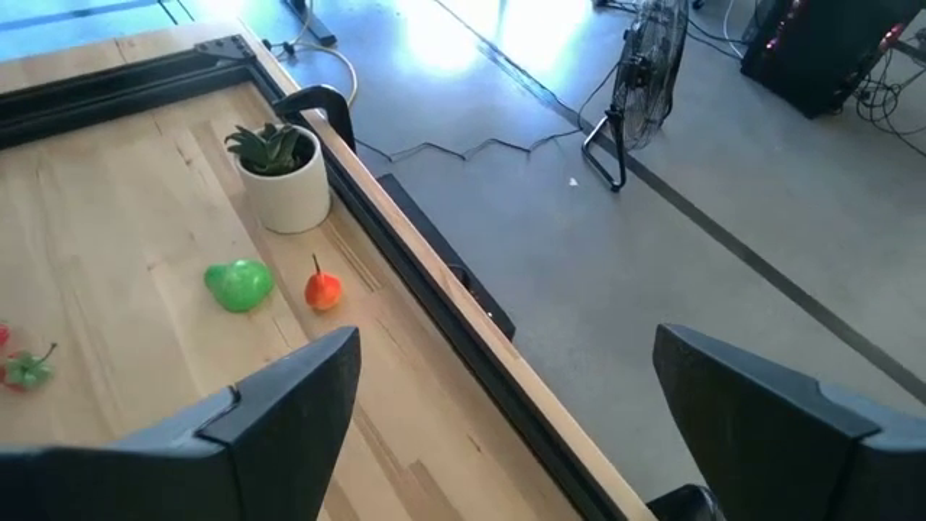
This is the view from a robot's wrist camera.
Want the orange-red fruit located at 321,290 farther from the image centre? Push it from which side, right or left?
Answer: right
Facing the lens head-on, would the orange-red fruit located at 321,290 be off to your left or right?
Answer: right
